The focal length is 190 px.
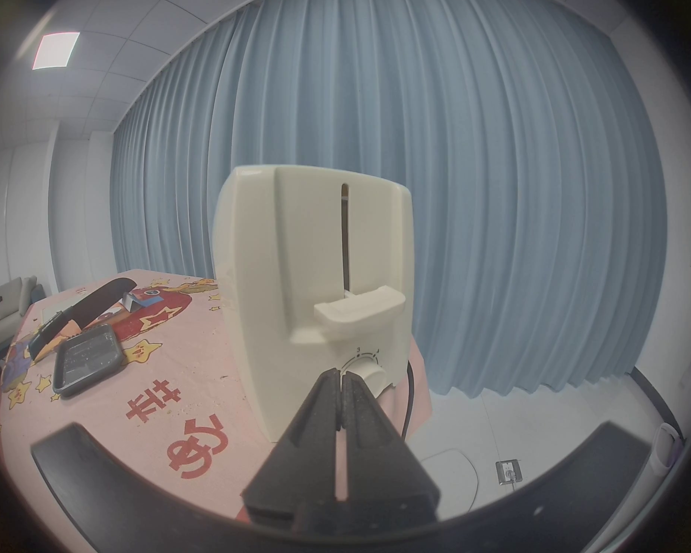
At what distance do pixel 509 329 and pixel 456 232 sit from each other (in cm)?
55.1

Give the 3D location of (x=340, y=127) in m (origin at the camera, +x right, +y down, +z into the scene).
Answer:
(-0.019, -0.664, 0.726)

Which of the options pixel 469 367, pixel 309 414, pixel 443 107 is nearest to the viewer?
pixel 309 414

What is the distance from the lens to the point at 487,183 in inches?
24.83

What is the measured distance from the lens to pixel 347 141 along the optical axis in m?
0.754

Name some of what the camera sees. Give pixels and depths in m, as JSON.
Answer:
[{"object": "lever", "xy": [356, 311], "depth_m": 0.091}, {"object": "toaster", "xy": [284, 287], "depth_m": 0.085}]

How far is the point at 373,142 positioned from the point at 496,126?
542 mm

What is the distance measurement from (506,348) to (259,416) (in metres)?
1.140

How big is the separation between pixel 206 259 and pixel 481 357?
1721mm

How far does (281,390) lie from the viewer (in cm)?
9.1

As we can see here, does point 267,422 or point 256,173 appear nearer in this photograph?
point 256,173

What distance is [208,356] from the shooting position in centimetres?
18.1

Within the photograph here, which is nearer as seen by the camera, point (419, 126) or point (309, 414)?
point (309, 414)

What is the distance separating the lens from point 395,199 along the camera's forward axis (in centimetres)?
11.6

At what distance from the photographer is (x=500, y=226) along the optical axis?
66.2 cm

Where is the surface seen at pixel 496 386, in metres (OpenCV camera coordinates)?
(0.871, 0.636, 0.844)

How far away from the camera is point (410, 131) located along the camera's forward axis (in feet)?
2.254

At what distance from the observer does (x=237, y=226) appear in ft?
0.232
